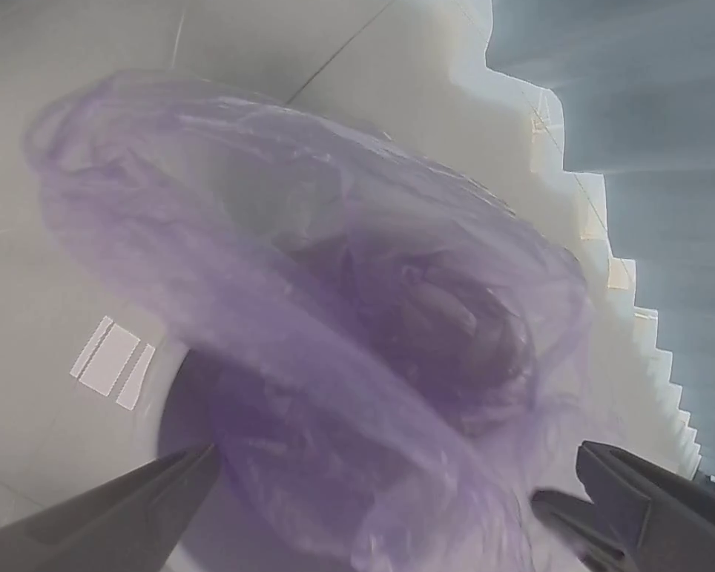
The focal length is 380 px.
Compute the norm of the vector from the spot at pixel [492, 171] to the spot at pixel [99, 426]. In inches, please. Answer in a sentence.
The distance separating the spot at pixel [492, 171] and the spot at pixel [99, 426] is roughly 22.0 in.
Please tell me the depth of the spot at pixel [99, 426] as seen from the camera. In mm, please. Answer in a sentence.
The spot at pixel [99, 426] lies at roughly 325 mm from the camera.
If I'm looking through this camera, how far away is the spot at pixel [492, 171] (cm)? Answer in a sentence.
The spot at pixel [492, 171] has a depth from the camera of 50.4 cm.
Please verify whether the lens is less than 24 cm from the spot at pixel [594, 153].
no
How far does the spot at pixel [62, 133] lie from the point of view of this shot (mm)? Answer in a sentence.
The distance from the camera to the spot at pixel [62, 133] is 284 mm.
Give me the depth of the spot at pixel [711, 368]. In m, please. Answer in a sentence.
The range from the camera to the spot at pixel [711, 368] is 0.700 m.
